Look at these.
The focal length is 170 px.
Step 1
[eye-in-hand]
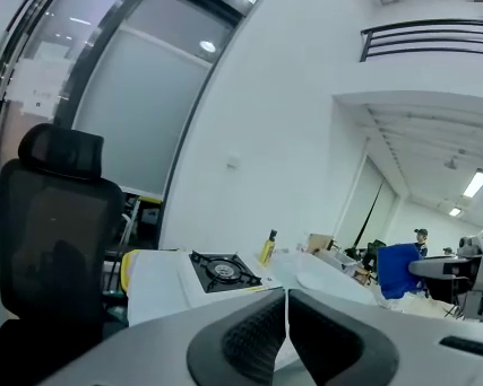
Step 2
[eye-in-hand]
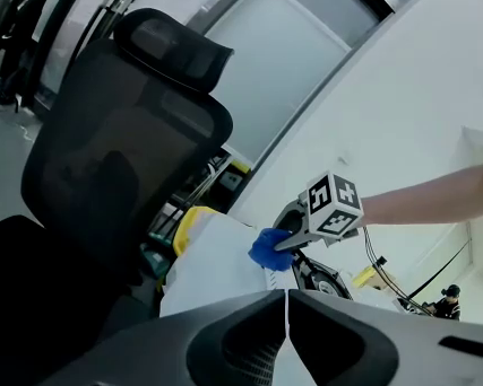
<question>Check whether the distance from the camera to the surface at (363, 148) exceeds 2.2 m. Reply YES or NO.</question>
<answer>NO</answer>
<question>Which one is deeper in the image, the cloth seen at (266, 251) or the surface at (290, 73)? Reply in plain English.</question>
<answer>Of the surface at (290, 73) and the cloth seen at (266, 251), the camera is farther from the surface at (290, 73).</answer>
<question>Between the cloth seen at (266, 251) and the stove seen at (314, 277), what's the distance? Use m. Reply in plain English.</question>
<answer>Straight-line distance, the cloth seen at (266, 251) to the stove seen at (314, 277): 0.14 m.</answer>
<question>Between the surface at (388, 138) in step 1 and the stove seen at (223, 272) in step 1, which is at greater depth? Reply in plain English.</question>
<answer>Out of the surface at (388, 138) in step 1 and the stove seen at (223, 272) in step 1, the one further from the camera is the surface at (388, 138) in step 1.</answer>
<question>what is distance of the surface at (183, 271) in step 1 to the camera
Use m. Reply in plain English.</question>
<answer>The surface at (183, 271) in step 1 appears at a camera distance of 0.54 m.</answer>
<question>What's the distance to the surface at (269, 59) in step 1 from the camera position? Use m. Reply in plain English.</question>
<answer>The camera depth at the surface at (269, 59) in step 1 is 1.25 m.</answer>
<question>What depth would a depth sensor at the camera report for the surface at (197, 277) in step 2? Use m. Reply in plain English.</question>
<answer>The estimated depth of the surface at (197, 277) in step 2 from the camera is 0.30 m.</answer>
